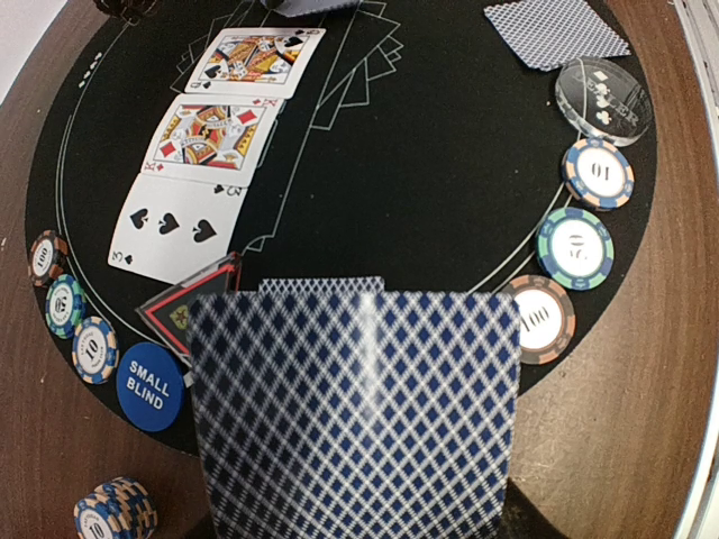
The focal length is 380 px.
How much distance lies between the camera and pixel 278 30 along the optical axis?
0.213m

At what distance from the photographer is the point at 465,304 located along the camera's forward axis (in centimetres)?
6.4

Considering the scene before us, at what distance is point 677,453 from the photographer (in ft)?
0.452

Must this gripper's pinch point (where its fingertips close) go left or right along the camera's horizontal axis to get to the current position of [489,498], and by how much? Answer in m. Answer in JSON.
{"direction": "right", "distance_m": 0.022}

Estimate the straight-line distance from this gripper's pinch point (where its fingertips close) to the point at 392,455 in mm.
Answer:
39

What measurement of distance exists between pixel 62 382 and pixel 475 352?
0.864ft

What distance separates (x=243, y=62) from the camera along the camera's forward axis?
8.22 inches

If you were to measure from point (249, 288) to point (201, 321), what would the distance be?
4.91 inches

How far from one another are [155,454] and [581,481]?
0.731 ft

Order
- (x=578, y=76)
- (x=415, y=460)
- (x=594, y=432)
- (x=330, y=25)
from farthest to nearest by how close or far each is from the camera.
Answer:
(x=330, y=25)
(x=578, y=76)
(x=594, y=432)
(x=415, y=460)

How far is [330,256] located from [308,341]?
11.9cm

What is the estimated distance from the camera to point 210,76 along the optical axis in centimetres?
21.1

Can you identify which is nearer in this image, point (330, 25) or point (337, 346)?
point (337, 346)

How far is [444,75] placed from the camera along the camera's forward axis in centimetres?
19.0

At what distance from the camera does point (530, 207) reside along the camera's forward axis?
0.558ft

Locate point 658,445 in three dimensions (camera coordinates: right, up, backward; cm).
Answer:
(14.7, -8.4, -14.1)

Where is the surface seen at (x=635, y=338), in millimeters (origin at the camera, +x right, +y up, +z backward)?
(131, -28, -153)

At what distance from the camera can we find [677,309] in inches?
5.99

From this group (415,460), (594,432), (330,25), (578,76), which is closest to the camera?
(415,460)

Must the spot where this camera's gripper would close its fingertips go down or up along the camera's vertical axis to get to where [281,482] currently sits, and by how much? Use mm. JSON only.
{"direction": "up", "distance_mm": 17}

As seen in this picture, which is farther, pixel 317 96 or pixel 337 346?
pixel 317 96

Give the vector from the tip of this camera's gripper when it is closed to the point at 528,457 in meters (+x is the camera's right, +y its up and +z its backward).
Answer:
(0.072, -0.028, -0.058)

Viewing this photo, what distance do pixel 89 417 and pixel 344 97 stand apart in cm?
24.9

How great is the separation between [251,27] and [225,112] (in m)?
0.080

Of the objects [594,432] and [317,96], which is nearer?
[594,432]

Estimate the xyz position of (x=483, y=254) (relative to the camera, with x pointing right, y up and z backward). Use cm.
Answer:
(5.2, 1.2, -16.9)

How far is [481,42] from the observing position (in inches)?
7.57
